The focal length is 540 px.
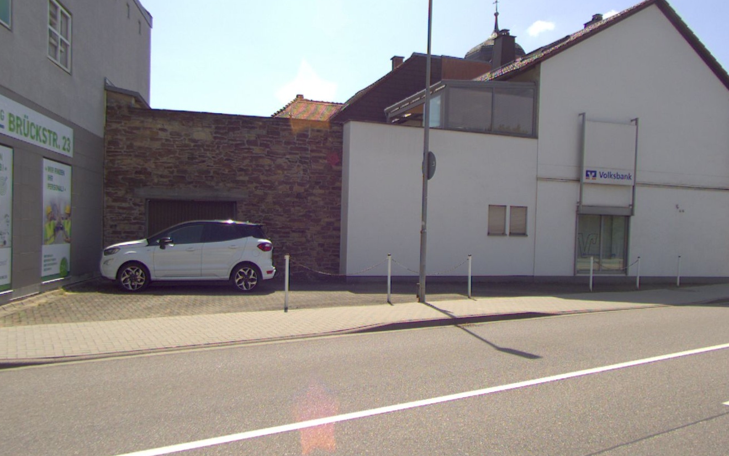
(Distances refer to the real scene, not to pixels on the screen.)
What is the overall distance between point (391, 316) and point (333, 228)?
23.9 feet

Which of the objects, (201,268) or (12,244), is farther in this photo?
(201,268)

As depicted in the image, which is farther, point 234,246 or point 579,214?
point 579,214

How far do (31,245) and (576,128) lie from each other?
16.4 m

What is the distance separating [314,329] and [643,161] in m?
16.1

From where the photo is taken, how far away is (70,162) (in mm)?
12230

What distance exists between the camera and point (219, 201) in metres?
15.4

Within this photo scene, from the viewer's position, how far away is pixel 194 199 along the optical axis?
596 inches

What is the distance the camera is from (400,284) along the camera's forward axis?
49.2 feet

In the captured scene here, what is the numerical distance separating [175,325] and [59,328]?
1579 mm

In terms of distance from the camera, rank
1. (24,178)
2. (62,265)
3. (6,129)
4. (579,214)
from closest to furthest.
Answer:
(6,129)
(24,178)
(62,265)
(579,214)

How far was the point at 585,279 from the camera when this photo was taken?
637 inches

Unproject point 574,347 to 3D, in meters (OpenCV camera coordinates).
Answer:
(2.87, 1.58, 7.60)

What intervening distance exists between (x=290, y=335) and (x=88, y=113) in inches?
356

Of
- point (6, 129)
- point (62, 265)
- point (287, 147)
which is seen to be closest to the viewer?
point (6, 129)

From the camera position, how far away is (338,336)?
7.84 m

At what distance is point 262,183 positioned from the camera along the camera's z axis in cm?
1552

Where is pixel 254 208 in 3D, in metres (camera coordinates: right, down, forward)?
(-3.18, -0.55, 15.46)

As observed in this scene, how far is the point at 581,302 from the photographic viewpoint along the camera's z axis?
12705 millimetres

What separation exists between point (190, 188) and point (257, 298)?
5257 mm

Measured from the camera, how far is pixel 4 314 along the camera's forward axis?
825 cm

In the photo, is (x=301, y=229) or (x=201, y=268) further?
(x=301, y=229)

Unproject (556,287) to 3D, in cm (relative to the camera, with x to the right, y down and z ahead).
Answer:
(550, 166, 1591)
